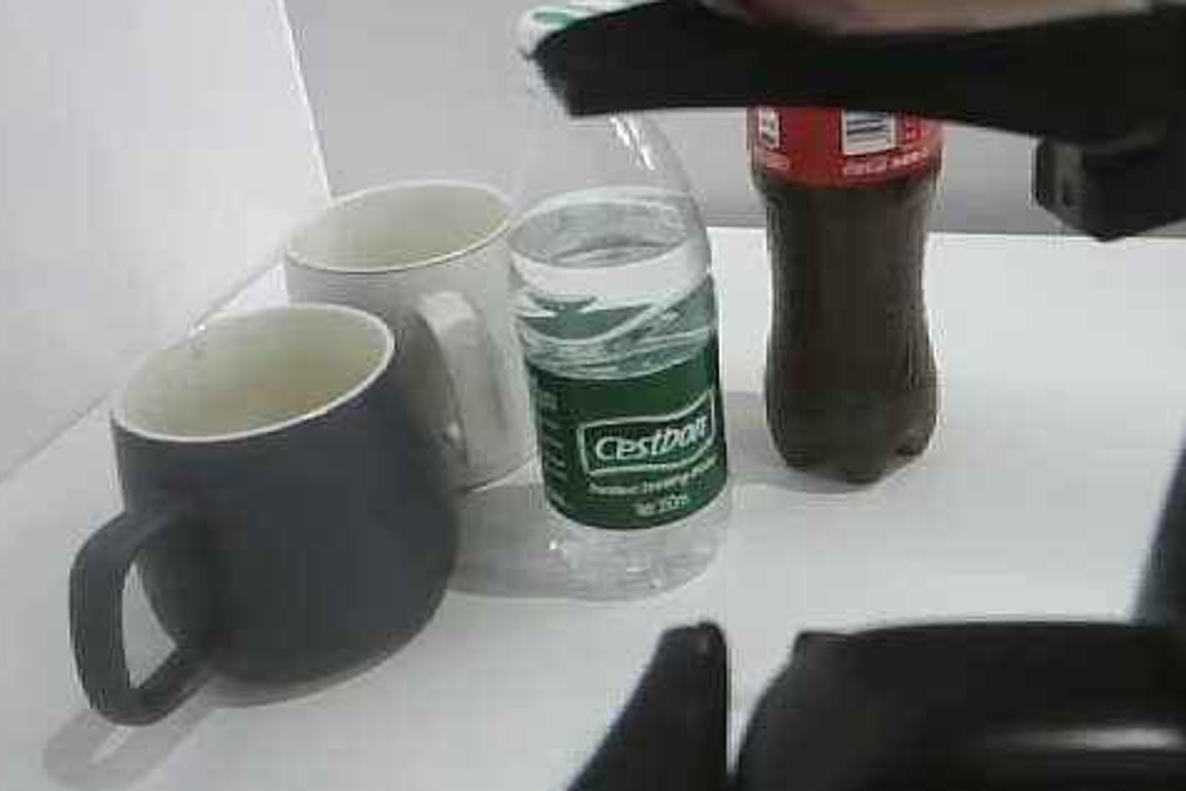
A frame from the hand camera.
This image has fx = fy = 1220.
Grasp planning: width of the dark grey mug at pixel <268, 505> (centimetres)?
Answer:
10.2 centimetres
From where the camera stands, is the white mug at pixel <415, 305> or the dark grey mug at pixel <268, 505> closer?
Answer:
The dark grey mug
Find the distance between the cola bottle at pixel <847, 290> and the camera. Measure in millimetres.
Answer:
399 millimetres
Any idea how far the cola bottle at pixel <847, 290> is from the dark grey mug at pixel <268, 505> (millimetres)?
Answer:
187 millimetres
